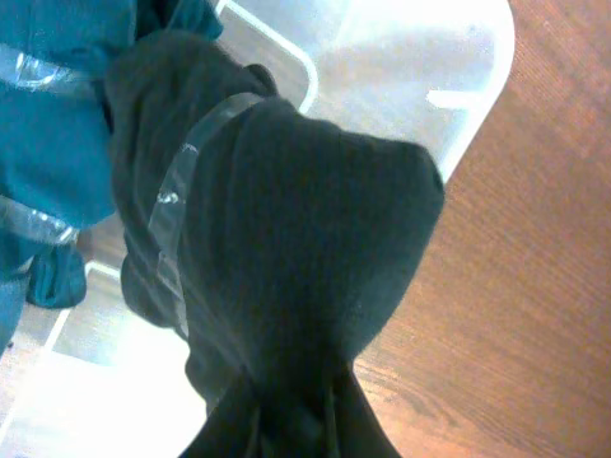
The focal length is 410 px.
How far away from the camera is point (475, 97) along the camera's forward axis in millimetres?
161

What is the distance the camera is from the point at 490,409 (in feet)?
1.427

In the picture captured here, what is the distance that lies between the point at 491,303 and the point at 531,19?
238mm

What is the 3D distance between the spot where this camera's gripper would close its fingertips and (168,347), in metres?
0.210

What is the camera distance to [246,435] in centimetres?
6.2

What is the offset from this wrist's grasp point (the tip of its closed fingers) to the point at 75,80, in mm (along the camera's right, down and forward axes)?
(-86, -94, 64)

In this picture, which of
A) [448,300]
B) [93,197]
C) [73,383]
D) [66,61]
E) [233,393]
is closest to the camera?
[233,393]

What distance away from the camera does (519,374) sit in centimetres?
43.7

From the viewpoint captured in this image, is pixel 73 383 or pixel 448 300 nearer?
pixel 73 383

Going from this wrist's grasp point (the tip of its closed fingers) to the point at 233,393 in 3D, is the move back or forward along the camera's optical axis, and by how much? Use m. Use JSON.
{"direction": "back", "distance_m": 0.021}

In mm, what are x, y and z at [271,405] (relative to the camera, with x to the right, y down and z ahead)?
(-6, 32, 76)

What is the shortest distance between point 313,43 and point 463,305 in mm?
258

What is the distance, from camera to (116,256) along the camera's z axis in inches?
9.75

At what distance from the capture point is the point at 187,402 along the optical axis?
0.297m

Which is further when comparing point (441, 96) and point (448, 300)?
point (448, 300)

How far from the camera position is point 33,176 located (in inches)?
6.57

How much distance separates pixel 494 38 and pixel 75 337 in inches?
10.79

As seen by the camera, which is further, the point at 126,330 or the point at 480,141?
the point at 480,141

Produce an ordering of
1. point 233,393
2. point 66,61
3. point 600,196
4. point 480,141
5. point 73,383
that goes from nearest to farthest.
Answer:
point 233,393
point 66,61
point 73,383
point 480,141
point 600,196

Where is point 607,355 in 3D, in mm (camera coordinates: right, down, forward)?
(340, 143, 488)

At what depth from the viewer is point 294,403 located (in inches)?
2.96

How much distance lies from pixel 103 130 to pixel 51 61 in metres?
0.032

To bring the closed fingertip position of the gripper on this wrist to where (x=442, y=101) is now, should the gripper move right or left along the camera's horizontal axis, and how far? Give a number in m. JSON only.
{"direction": "right", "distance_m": 0.062}

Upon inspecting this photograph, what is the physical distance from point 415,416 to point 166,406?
233mm

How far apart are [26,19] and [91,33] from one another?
2.2 centimetres

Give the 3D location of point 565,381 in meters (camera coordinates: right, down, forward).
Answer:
(0.284, 0.167, 0.471)

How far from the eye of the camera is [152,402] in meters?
0.286
